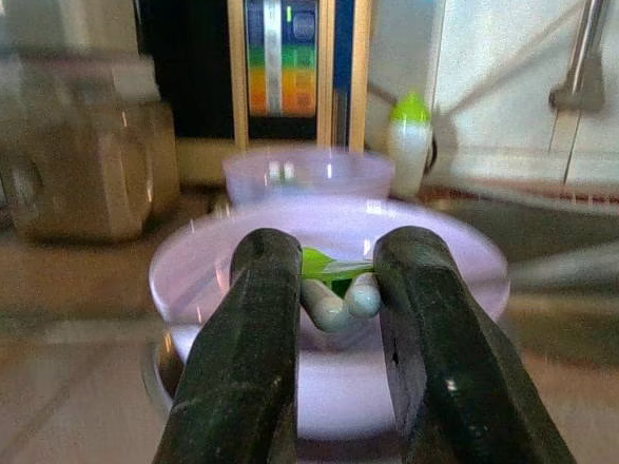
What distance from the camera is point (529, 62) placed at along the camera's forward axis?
536mm

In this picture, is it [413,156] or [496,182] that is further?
[496,182]

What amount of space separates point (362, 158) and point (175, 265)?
0.810 feet

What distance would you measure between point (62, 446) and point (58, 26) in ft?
0.858

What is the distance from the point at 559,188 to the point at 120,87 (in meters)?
0.527

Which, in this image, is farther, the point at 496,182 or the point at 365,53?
the point at 496,182

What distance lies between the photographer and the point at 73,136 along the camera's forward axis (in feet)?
1.024

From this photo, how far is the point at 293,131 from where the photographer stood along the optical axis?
0.432 metres

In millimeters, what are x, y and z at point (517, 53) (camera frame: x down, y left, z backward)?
(-225, -262, -532)

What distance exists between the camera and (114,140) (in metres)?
0.318

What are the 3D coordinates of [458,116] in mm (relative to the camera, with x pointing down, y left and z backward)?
(-155, -199, -568)

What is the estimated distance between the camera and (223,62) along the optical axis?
1.360ft

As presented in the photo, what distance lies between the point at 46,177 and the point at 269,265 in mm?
318

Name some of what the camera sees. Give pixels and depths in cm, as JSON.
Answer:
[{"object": "green-tipped utensil", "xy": [332, 281], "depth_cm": 9.8}]

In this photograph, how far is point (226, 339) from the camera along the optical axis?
6.2cm

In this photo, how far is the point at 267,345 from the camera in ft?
0.201

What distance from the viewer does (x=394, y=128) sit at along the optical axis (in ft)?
1.583

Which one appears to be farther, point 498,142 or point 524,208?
point 498,142
